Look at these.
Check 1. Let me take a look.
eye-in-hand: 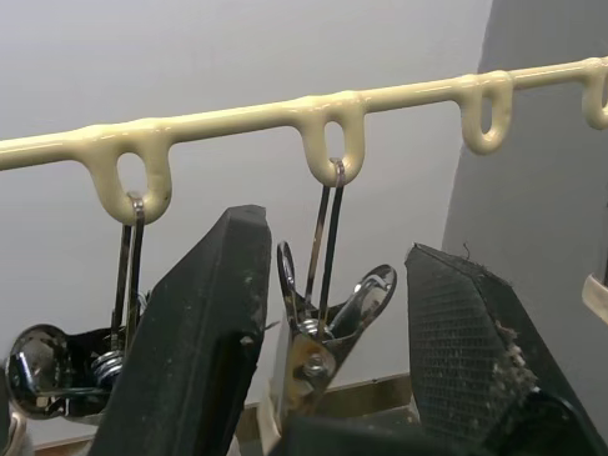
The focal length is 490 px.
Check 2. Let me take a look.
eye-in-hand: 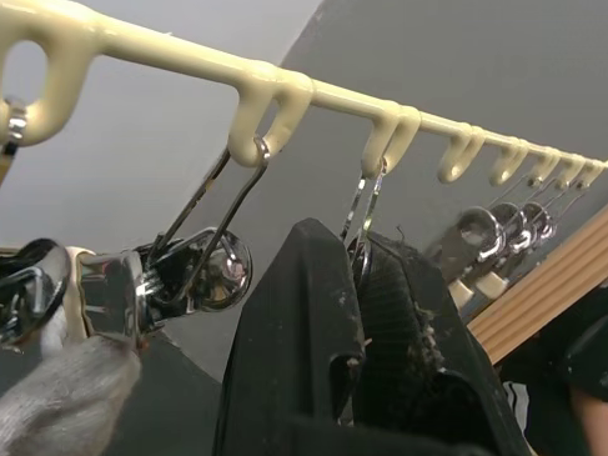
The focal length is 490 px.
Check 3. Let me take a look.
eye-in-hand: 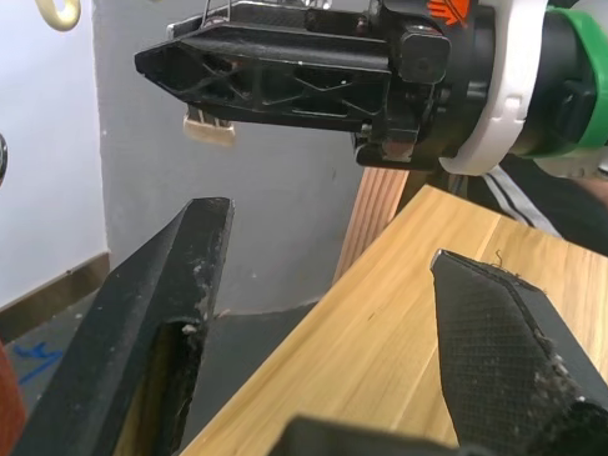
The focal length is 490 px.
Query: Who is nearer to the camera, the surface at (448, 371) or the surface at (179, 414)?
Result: The surface at (179, 414) is the nearer one.
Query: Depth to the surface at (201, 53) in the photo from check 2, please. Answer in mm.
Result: Roughly 89 millimetres from the viewpoint.
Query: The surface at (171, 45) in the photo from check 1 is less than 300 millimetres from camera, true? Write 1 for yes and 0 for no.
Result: 0
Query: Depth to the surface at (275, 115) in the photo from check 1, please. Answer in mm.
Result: Its depth is about 115 millimetres.
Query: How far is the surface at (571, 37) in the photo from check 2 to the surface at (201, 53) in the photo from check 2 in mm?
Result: Close to 635 millimetres.
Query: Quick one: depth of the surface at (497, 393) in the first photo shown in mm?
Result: That's 68 millimetres.
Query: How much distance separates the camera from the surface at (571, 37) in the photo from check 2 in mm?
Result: The depth is 585 millimetres.
